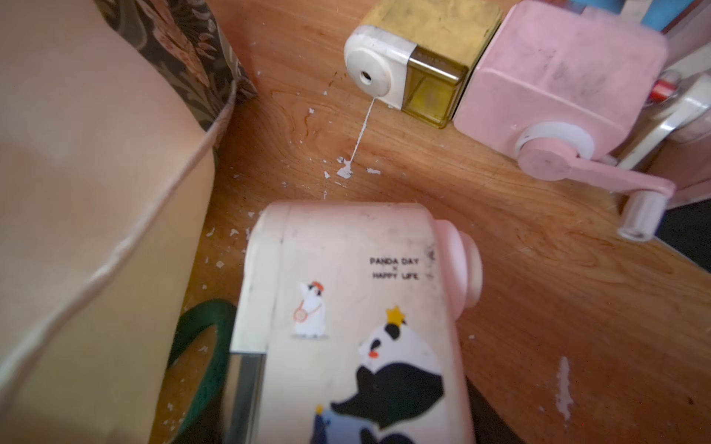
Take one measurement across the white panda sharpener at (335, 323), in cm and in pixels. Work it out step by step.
Actual span ≈ 5.8 cm
Opposite edges: (235, 322), (454, 326)
Span in pixels = √((454 − 235)² + (326 − 322)²) = 219 px
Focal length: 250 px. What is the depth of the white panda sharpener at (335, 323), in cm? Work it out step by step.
Depth = focal length × actual span / span in pixels = 250 × 5.8 / 219 = 6.6 cm
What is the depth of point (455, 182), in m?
0.17
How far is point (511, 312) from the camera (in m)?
0.15
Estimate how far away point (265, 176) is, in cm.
18.9
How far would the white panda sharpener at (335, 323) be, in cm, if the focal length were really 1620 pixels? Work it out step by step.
Depth = focal length × actual span / span in pixels = 1620 × 5.8 / 219 = 42.9 cm
